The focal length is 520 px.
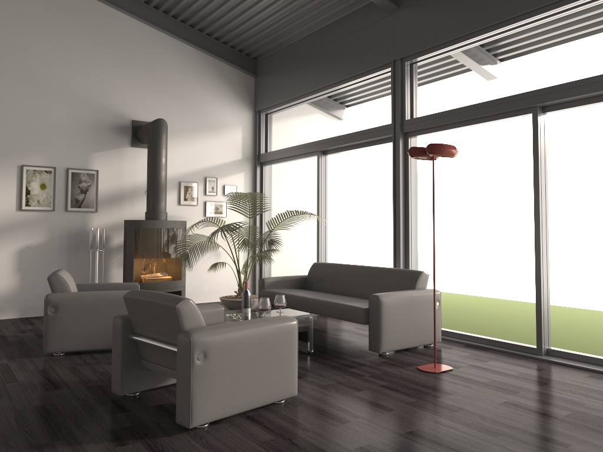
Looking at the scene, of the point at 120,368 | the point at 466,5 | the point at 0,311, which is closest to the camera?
the point at 120,368

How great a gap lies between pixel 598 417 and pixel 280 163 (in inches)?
230

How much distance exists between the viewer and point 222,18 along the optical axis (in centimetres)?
750

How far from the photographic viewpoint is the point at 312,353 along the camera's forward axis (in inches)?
185

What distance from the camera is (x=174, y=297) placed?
9.97 ft

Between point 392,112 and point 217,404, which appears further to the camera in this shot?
point 392,112

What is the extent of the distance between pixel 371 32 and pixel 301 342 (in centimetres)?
378

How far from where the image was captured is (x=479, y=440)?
2739mm

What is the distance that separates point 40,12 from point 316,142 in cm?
399

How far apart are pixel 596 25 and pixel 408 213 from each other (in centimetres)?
303

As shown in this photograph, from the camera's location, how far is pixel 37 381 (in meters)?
3.78

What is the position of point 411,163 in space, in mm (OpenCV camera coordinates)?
(1253, -483, 5924)

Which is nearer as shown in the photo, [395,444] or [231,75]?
[395,444]

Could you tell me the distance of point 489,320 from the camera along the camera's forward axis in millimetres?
6483

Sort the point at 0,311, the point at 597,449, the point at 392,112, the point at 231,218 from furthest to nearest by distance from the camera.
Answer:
the point at 231,218
the point at 0,311
the point at 392,112
the point at 597,449

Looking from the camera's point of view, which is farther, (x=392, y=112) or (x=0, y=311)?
(x=0, y=311)

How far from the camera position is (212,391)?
9.50ft

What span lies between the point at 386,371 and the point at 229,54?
235 inches

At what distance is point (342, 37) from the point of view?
680cm

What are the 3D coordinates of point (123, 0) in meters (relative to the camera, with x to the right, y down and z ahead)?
(-2.53, -2.92, 7.43)

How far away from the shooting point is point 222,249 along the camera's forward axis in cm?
819

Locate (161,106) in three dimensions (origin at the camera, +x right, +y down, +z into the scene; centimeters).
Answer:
(-207, -146, 771)

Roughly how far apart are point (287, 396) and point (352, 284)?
8.48ft
